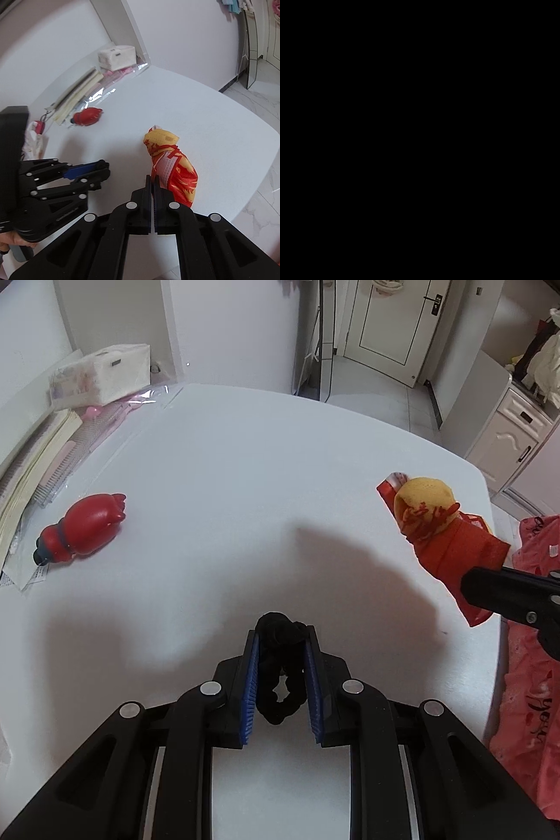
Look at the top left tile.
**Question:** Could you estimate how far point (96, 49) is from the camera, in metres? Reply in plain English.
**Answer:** The range from the camera to point (96, 49) is 0.408m.

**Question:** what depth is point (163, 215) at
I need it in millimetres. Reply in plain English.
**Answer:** Along the camera's viewing axis, point (163, 215) is 72mm out.

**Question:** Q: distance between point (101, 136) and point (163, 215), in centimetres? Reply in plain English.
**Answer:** The straight-line distance between point (101, 136) and point (163, 215) is 21.9cm.

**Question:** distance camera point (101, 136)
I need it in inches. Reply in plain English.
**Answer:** From where the picture was taken, point (101, 136) is about 10.3in away.

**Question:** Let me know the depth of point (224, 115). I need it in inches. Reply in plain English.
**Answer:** In camera coordinates, point (224, 115) has a depth of 7.5in.

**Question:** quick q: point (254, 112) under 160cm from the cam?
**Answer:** yes

